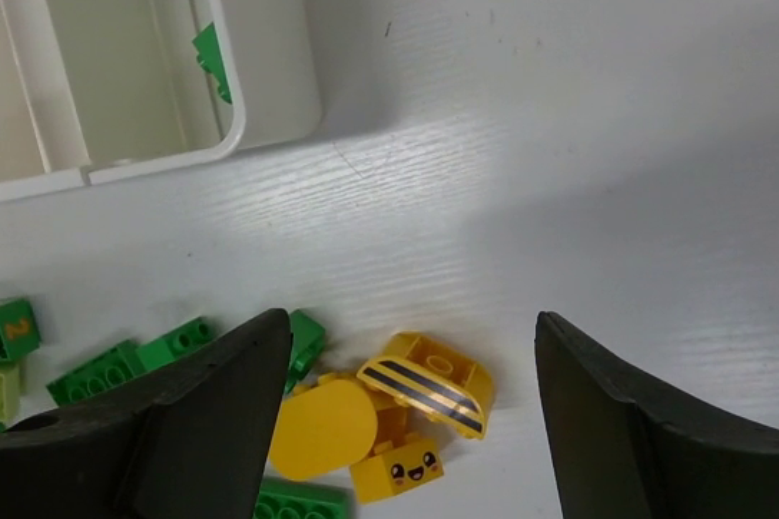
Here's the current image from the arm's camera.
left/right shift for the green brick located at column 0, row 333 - 24cm to the left
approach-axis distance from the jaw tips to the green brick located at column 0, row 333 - 8cm
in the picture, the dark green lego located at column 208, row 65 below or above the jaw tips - above
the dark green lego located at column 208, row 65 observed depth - 23cm
